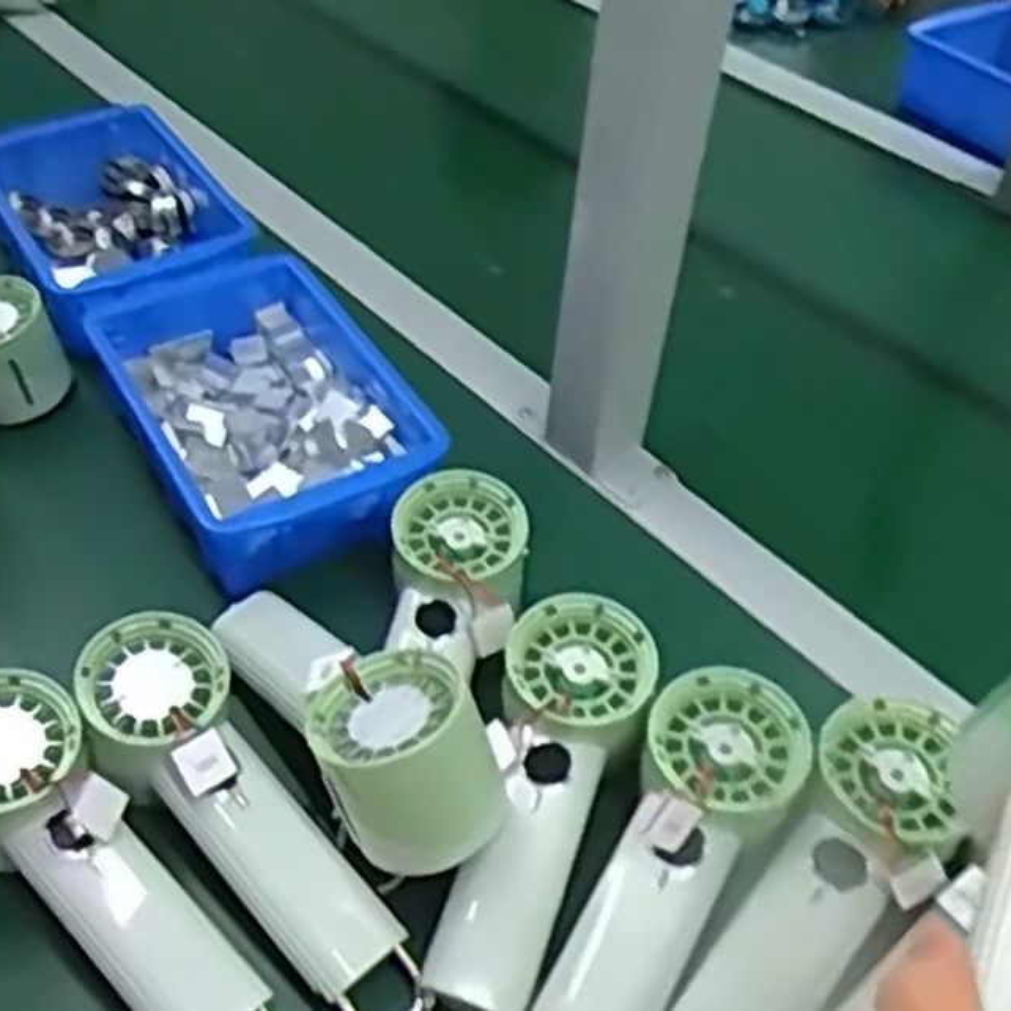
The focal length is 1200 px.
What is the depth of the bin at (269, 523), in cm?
66.6
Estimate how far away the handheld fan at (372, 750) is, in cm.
50.5
